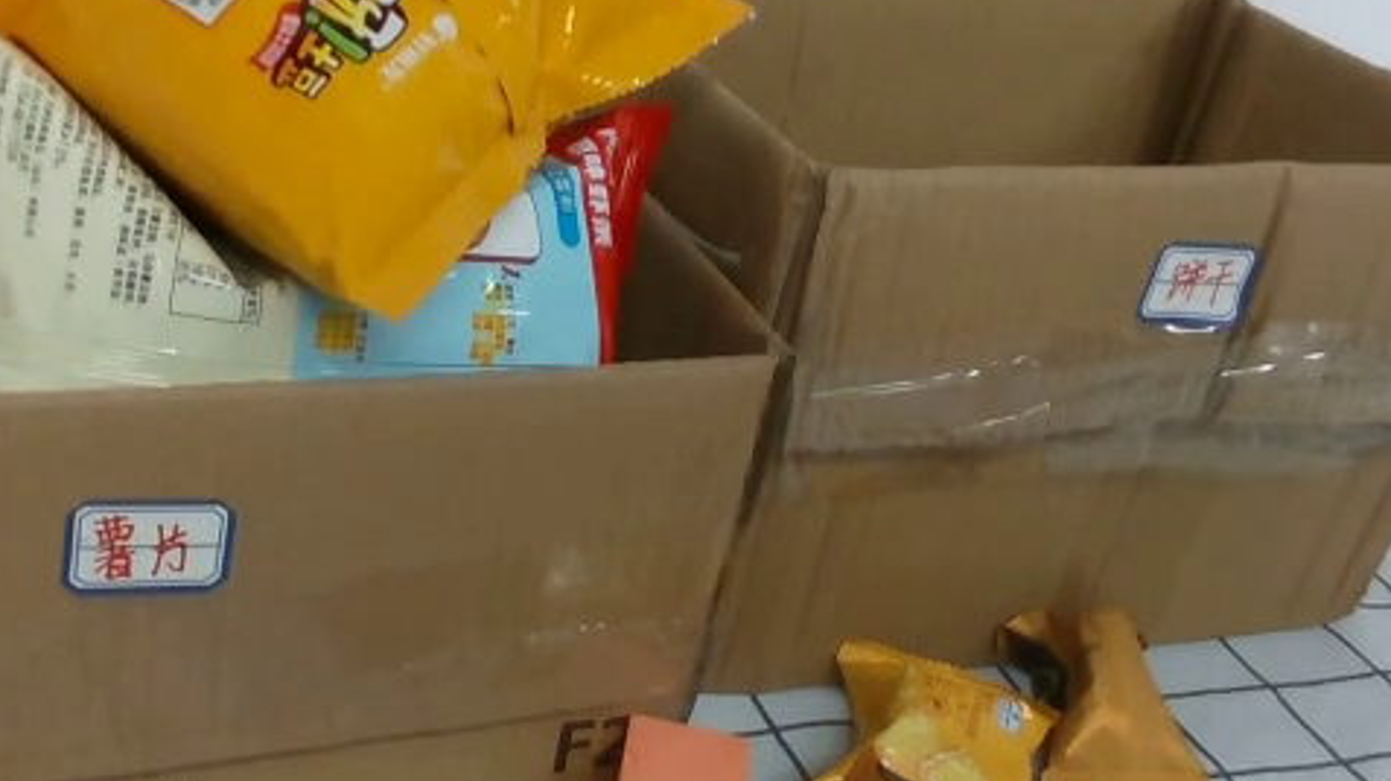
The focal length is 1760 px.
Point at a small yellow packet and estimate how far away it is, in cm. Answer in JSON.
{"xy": [955, 732], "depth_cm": 54.4}
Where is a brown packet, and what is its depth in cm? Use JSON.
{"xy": [1118, 747], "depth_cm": 57.3}
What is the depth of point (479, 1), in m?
0.42
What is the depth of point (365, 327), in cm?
42.4
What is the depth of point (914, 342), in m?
0.51
